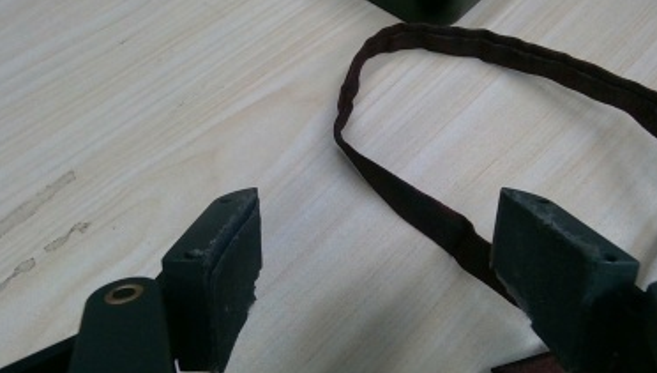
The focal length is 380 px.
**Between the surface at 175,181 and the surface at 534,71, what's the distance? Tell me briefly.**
Best guess: 16.5 centimetres.

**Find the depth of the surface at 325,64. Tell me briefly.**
Around 18.5 centimetres.

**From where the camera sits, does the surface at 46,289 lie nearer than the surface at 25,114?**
Yep

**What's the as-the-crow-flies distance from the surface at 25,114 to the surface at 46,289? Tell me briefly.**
roughly 9.1 centimetres

